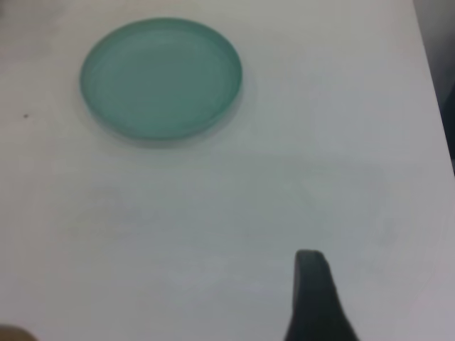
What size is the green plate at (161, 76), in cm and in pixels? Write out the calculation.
Physical size ≈ 20.2 cm
Opposite edges: (79, 79), (242, 79)
Apparent size = 242 - 79 = 163 px
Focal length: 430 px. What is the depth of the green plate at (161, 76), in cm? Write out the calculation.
Distance from the camera = focal length * physical size / apparent size = 430 * 20.2 / 163 = 53.3 cm
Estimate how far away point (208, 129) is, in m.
0.52
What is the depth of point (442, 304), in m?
0.42
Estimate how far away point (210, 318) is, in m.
0.41
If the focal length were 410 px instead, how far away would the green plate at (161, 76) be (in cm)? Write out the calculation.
Distance from the camera = focal length * physical size / apparent size = 410 * 20.2 / 163 = 50.8 cm
